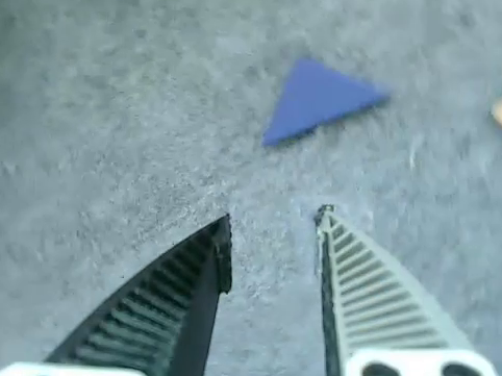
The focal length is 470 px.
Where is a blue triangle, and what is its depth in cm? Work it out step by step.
Pixel: (318, 96)
Endpoints: (302, 60), (326, 122)
Span in the image = √((326 - 302)² + (122 - 60)²) = 66 px
Physical span ≈ 3.2 cm
Distance = focal length × physical span / span in the image = 470 × 3.2 / 66 = 22.8 cm
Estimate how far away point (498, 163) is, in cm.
22.1
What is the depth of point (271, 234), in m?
0.25
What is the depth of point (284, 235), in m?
0.25
